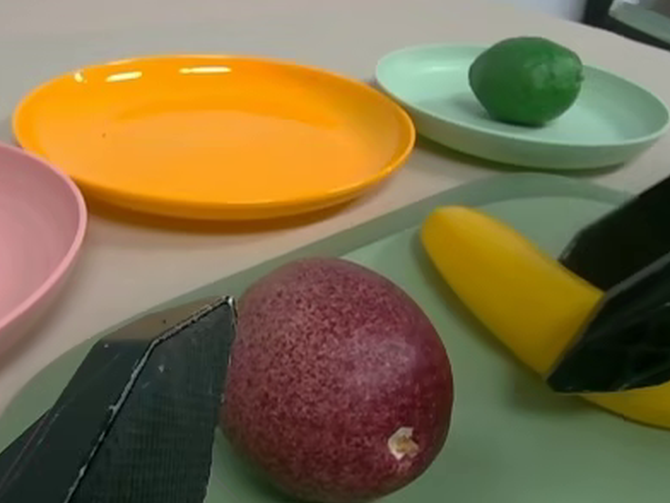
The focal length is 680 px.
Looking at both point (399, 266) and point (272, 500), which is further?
point (399, 266)

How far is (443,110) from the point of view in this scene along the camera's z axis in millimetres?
434

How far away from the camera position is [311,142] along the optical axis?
383 millimetres

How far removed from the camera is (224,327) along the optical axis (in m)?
0.10

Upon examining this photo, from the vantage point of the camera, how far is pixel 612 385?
18.7 cm

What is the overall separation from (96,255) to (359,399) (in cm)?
16.5

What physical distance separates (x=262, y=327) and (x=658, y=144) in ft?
1.18

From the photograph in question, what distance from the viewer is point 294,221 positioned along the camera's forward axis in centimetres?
31.3

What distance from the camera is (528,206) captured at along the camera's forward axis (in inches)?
13.23

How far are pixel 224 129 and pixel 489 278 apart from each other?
20.8 cm

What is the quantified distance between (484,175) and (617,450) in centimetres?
20.6

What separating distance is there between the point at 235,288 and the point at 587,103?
1.044 feet

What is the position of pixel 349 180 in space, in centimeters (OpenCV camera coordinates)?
(0.8, -3.6, 34.2)

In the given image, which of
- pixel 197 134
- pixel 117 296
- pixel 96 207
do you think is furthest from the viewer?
pixel 197 134

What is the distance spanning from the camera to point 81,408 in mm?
69

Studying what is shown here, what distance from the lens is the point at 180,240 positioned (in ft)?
0.95

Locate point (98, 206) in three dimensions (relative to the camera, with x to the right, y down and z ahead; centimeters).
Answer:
(-10.3, -2.0, 30.8)

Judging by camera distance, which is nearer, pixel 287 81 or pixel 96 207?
pixel 96 207

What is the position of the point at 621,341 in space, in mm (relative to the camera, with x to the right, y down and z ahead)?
(78, 25, 177)

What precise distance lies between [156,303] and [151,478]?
184mm

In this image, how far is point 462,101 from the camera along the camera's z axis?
17.90 inches

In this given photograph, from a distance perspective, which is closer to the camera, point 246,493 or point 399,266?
point 246,493

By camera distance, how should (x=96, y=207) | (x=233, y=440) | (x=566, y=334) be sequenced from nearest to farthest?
(x=233, y=440) → (x=566, y=334) → (x=96, y=207)
